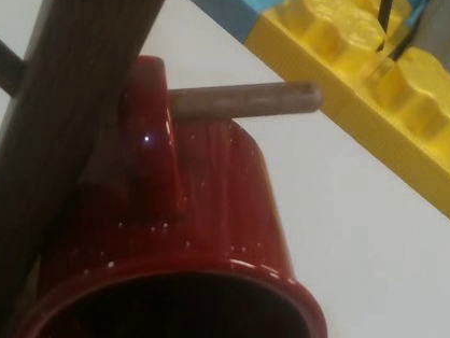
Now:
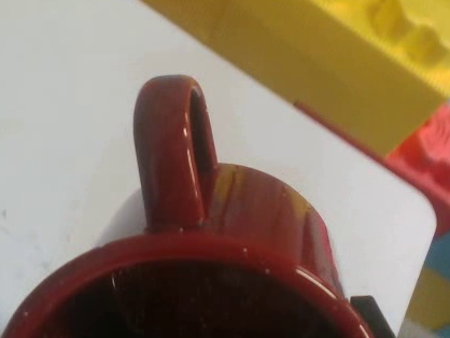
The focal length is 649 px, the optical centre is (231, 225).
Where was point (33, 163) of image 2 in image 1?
hidden
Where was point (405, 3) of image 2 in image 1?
out of view
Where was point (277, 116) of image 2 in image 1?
[434, 221]
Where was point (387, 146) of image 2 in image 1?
out of view
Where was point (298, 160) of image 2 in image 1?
out of view
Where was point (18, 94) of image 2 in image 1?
hidden
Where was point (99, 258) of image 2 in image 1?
moved
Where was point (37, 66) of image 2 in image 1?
hidden
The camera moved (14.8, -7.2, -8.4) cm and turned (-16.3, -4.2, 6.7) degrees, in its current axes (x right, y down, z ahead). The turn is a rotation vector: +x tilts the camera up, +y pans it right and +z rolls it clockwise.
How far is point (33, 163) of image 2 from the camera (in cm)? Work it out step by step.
Match in image 1: hidden, so can't triangulate
Depth ~ 45.9 cm
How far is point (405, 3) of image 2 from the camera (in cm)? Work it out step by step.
Match in image 1: out of view, so can't triangulate
Depth ~ 78.4 cm
